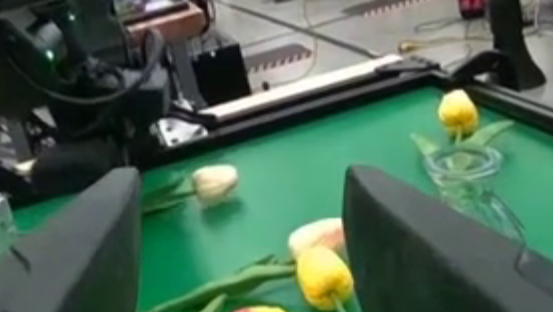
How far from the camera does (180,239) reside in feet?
1.91

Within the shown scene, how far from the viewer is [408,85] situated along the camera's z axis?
819mm

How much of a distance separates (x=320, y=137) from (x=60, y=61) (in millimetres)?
332

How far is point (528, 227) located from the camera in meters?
0.49

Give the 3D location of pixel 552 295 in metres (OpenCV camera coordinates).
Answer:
(0.026, 0.013, 0.069)

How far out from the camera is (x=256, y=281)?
1.539 feet

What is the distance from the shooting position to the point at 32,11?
49.9 cm

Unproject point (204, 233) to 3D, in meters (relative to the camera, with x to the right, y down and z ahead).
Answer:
(-0.067, 0.068, 0.585)

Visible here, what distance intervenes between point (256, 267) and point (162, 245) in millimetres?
136

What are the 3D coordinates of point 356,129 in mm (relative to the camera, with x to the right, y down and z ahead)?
(85, -32, 742)

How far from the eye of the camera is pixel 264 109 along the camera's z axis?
83.9cm

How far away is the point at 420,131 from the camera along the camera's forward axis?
2.290 feet

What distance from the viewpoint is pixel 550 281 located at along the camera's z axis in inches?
2.84

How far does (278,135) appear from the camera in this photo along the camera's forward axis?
78.1cm

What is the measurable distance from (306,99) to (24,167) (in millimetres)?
389

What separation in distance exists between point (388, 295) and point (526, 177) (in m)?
0.51
